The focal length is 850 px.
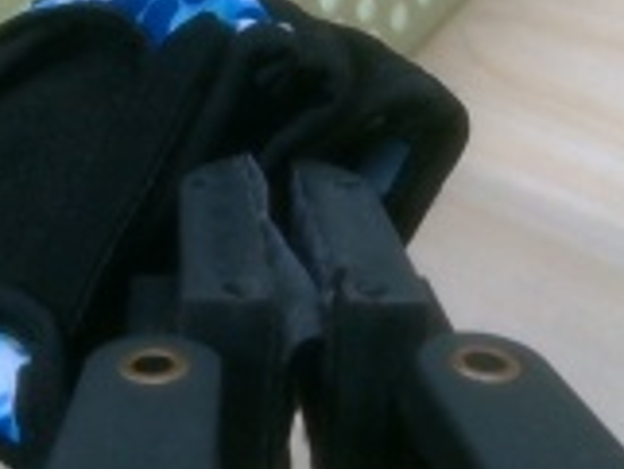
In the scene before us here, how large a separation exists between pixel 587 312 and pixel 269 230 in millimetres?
167

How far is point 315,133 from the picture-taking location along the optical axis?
99 mm

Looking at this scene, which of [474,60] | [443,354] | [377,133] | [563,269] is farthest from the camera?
[474,60]

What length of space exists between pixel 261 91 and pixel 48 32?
33 millimetres

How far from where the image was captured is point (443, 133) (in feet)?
0.35

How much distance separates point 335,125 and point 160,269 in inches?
1.06

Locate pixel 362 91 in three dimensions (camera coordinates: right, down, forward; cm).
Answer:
(0.6, -1.7, 10.1)

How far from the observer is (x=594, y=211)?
255mm

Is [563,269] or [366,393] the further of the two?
[563,269]

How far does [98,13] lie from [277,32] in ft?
0.09

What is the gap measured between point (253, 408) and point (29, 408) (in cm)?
2.5

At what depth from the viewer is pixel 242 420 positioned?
0.08 metres

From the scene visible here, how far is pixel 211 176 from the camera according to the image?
9.2 cm

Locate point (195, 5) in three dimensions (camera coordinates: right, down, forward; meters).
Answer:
(-0.017, -0.033, 0.118)

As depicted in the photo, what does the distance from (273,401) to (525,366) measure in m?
0.02

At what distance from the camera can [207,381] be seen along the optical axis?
66 mm

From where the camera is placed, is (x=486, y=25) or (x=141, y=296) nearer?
(x=141, y=296)

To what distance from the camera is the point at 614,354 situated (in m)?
0.23

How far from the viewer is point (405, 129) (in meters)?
0.11

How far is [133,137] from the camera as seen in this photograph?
9.4 centimetres

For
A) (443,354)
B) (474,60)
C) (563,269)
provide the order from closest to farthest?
1. (443,354)
2. (563,269)
3. (474,60)

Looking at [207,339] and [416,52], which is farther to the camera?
[416,52]

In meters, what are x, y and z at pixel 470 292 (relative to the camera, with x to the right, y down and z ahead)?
(0.043, 0.016, 0.247)
